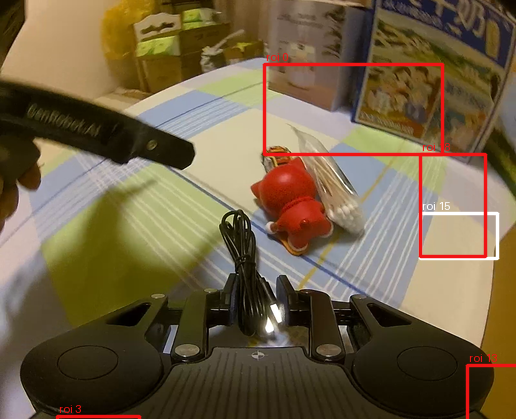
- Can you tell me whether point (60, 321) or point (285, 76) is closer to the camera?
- point (60, 321)
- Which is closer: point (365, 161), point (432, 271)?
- point (432, 271)
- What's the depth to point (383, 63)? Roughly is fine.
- 24cm
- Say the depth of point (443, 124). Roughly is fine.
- 26cm
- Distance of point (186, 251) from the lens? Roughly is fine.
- 18cm
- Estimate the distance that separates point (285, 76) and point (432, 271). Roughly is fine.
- 36cm
